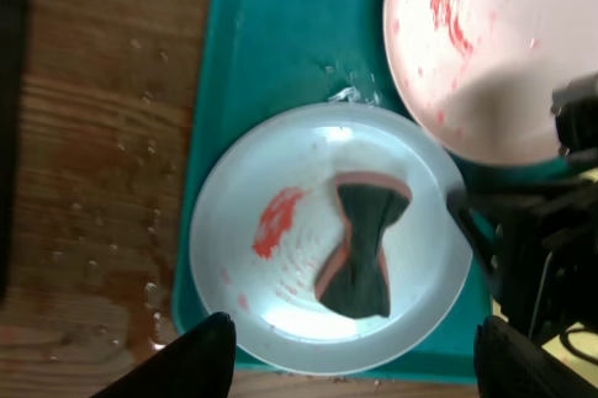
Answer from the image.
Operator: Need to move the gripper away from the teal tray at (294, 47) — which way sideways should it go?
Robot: Right
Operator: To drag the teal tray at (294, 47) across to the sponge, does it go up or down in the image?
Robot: Down
